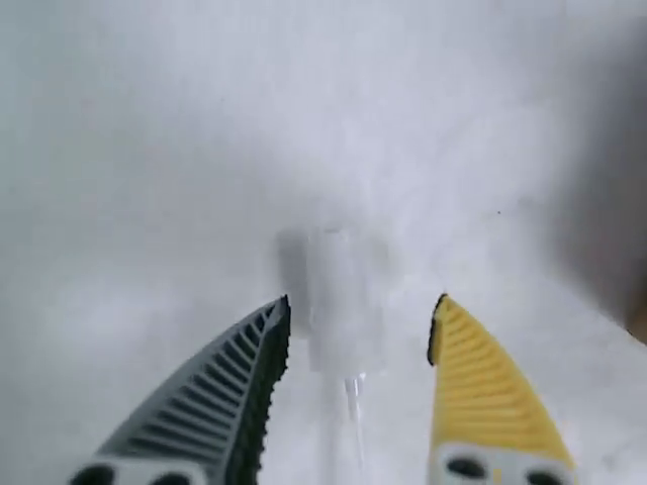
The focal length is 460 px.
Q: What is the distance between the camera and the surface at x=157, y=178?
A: 13.4 centimeters.
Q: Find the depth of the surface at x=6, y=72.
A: 13.0 centimeters.
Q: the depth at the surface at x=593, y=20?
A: 12.7 centimeters.
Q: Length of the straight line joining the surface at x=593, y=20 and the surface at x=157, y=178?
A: 13.2 centimeters.
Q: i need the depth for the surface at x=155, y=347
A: 14.1 centimeters.
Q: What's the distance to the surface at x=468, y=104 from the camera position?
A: 13.1 centimeters.
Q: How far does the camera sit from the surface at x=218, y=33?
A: 12.8 centimeters.
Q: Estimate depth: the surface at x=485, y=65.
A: 12.9 centimeters.
